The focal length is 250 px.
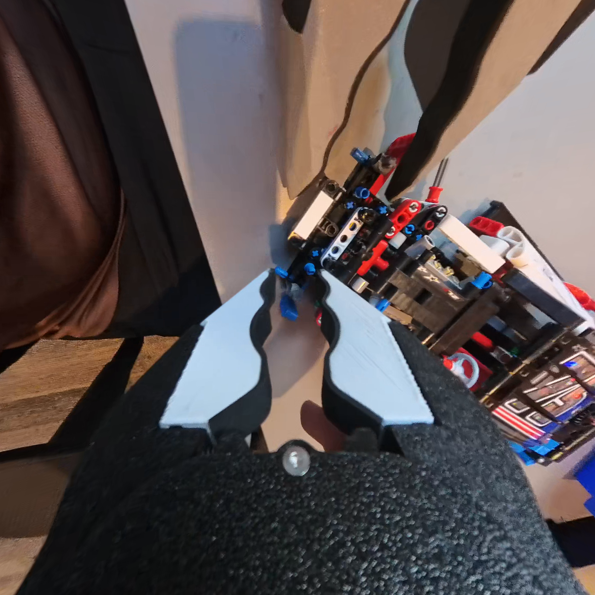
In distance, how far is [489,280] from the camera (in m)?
0.134

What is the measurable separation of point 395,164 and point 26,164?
20.0 cm

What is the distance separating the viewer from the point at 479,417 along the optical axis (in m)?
0.064

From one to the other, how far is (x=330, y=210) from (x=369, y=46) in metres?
0.068

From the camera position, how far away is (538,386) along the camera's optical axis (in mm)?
138

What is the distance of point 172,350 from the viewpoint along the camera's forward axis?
0.083m

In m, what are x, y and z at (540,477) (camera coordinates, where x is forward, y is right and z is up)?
(0.318, 0.304, -0.227)

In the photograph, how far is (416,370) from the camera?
0.077 meters

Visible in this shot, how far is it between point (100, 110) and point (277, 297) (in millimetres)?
186

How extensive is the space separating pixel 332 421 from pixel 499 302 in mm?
120

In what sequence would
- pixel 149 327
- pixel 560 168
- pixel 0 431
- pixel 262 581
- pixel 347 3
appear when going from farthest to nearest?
1. pixel 0 431
2. pixel 149 327
3. pixel 560 168
4. pixel 347 3
5. pixel 262 581

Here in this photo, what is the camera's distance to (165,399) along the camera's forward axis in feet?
0.221

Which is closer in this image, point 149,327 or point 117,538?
point 117,538

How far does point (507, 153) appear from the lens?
0.502ft

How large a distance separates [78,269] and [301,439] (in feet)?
0.773

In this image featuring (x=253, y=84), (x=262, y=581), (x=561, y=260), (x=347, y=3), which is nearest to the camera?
(x=262, y=581)

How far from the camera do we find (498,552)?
0.040 m

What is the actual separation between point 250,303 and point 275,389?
12.8cm

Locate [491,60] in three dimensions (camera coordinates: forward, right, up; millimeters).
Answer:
(83, 63, 77)

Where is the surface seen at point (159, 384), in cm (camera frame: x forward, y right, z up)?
(7.1, -3.9, -2.5)

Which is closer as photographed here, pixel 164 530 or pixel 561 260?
pixel 164 530

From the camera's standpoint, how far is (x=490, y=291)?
0.133 meters
